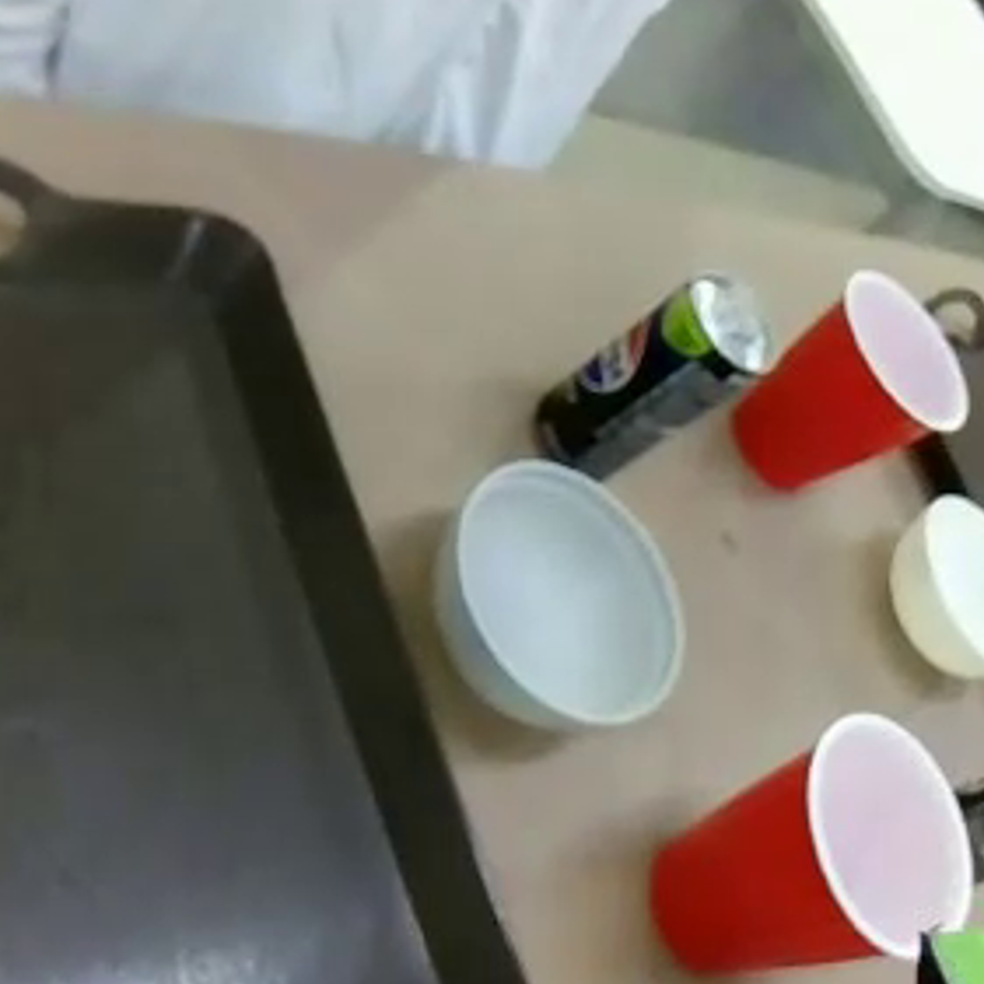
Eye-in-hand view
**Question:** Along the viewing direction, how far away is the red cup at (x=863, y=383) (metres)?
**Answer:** 0.642 metres

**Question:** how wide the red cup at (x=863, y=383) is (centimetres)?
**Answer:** 7.9 centimetres

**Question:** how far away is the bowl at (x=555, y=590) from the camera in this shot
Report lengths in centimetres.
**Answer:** 54.6 centimetres

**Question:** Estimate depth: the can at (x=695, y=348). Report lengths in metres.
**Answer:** 0.527 metres

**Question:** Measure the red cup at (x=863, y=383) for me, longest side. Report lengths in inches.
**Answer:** 5.0 inches

